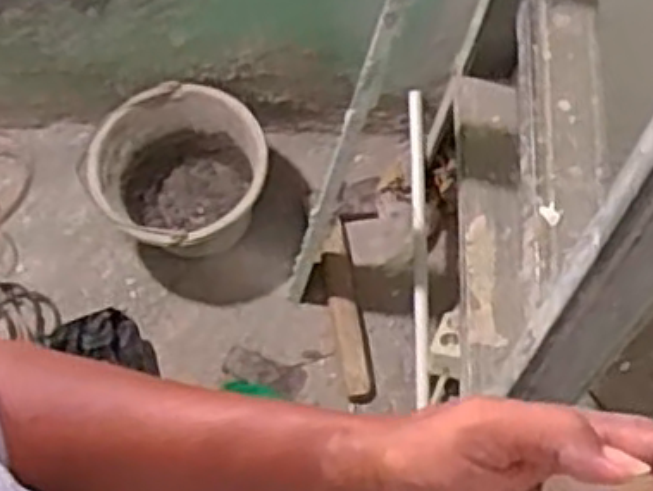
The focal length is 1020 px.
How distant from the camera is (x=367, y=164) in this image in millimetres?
1707

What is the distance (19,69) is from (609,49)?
89.0 centimetres

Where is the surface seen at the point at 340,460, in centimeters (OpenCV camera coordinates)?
(0.6, 9.5, 44.5)

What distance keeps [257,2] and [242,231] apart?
14.62 inches

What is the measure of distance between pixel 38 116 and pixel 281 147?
40.1 cm

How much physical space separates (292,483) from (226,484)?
0.031 meters

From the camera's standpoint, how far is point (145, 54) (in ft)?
5.159

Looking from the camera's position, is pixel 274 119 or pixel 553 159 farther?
pixel 274 119

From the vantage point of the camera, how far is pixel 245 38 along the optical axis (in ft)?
4.899

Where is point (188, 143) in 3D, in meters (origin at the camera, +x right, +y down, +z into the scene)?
(-0.216, -0.160, 1.670)

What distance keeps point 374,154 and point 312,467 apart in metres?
1.276

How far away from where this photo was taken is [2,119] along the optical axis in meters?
1.775

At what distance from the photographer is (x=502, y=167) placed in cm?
126.5

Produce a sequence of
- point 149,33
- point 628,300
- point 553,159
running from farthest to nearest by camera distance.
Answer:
point 149,33
point 553,159
point 628,300

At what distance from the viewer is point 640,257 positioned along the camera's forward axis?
683 millimetres

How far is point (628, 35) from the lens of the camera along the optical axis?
1280 millimetres

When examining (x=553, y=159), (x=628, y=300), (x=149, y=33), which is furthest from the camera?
(x=149, y=33)

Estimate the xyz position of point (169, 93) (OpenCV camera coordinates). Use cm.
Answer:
(-23.5, -22.9, 160.5)

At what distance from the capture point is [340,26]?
1.435m

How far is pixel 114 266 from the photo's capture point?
169.3cm

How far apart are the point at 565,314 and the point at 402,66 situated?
0.806 meters

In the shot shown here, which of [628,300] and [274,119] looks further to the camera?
[274,119]
